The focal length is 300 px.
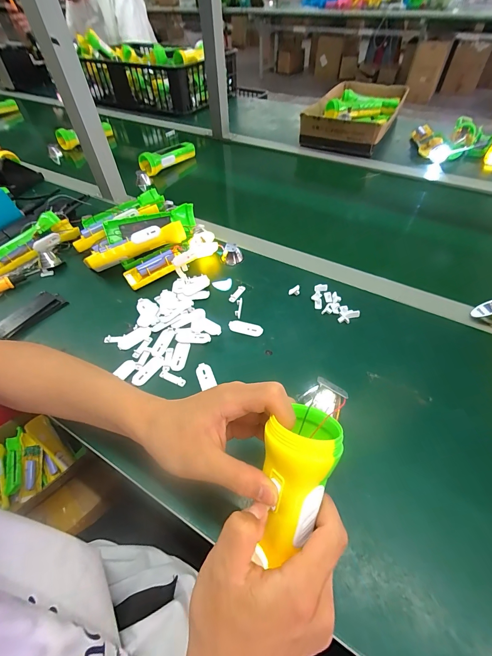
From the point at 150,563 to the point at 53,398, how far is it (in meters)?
0.24

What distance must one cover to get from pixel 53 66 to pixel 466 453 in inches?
33.86

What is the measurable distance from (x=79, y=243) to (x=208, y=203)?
1.478 feet

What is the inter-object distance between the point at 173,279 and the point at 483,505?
490 millimetres

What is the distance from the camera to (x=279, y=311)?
0.46 m

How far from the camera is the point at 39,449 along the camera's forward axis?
0.77 meters

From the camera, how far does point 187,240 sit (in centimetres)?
53.0

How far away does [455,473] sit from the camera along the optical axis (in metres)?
0.31

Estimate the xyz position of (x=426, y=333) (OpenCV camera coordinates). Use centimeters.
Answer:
(25.3, 0.8, 41.5)

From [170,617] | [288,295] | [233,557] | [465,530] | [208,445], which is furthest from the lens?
[288,295]

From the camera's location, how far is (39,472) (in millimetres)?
750

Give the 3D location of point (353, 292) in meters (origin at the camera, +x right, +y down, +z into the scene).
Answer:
(0.172, -0.057, 0.475)

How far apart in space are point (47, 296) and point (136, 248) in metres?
0.16

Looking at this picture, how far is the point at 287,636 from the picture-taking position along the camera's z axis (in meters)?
0.16

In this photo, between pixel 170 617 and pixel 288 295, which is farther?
pixel 288 295

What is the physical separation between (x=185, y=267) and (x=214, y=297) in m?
0.09

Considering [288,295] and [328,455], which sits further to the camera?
[288,295]

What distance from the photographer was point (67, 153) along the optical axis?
0.94 meters

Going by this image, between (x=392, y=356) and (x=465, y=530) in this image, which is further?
(x=392, y=356)

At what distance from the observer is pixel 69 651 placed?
215 mm

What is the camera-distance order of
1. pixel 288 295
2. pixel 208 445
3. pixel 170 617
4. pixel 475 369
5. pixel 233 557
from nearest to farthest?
1. pixel 233 557
2. pixel 208 445
3. pixel 170 617
4. pixel 475 369
5. pixel 288 295

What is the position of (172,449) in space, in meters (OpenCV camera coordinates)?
(-0.054, 0.090, 0.218)

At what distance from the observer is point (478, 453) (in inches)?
12.53
